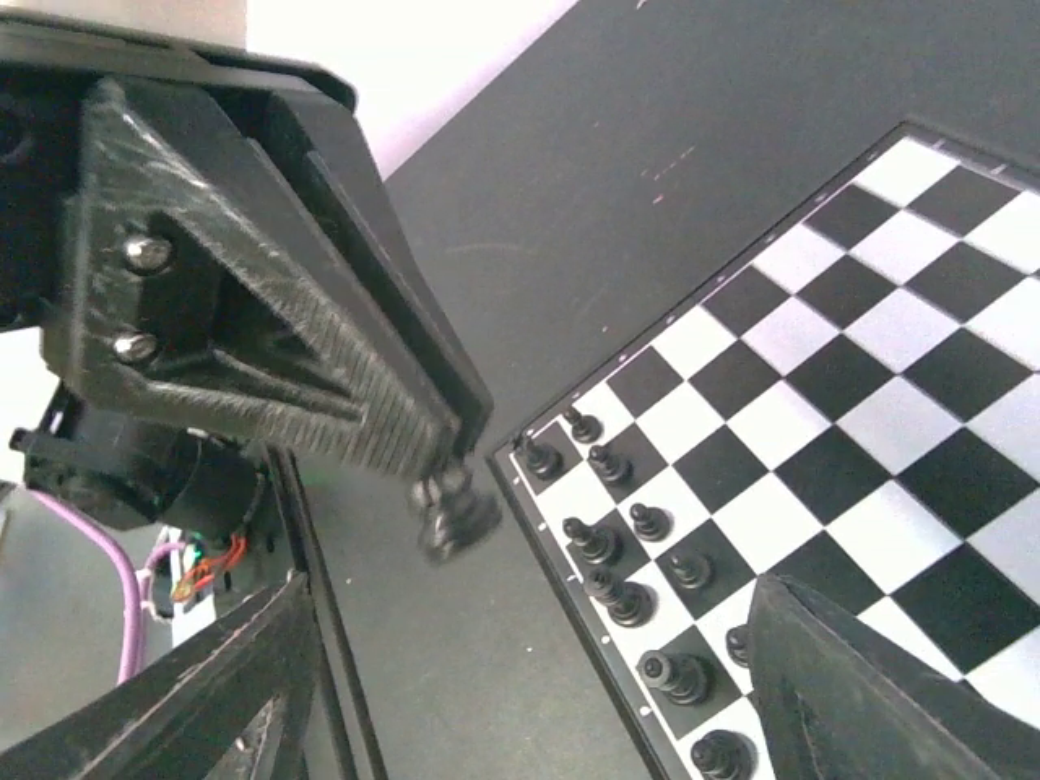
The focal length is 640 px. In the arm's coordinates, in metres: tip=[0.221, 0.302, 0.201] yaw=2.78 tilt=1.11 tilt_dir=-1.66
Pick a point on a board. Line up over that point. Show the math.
Board: at (824, 421)
Where the gripper would land: (767, 728)
Offset right in the picture ~ 0.046 m
Offset up in the picture ~ 0.113 m
Picture right, in the arm's axes = (cos(yaw), sin(yaw)) = (cos(2.78), sin(2.78)) = (-0.935, 0.354)
Picture up, in the arm's axes = (-sin(yaw), cos(yaw)) = (-0.354, -0.935)
Move = offset right * picture right + offset up * picture up = 0.046 * (-0.935, 0.354) + 0.113 * (-0.354, -0.935) = (-0.083, -0.089) m
Goal = tip + move = (0.221, 0.302) + (-0.083, -0.089) = (0.138, 0.213) m
Length of the move = sqrt((-0.083)**2 + (-0.089)**2) = 0.122 m
Lined up already (within 0.02 m)? 0.122 >= 0.02, so no
